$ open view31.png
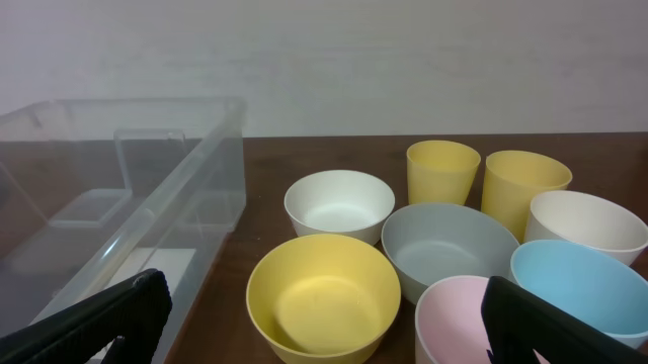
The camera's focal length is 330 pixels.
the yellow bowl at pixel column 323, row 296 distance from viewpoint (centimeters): 29.6
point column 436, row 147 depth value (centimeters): 38.3
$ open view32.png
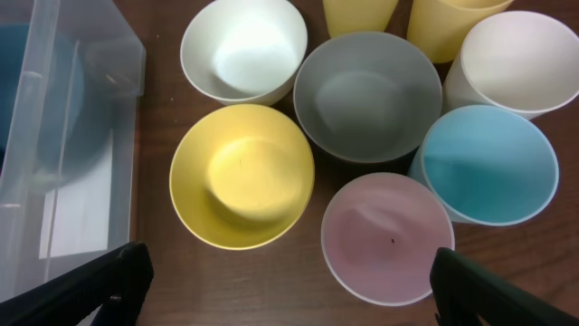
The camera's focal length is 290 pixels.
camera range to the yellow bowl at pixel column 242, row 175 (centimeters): 27.8
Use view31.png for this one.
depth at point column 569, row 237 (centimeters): 29.4
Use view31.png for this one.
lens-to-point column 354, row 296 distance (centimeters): 29.5
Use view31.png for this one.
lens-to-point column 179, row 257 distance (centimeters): 27.5
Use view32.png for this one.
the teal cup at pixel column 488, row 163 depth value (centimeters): 22.5
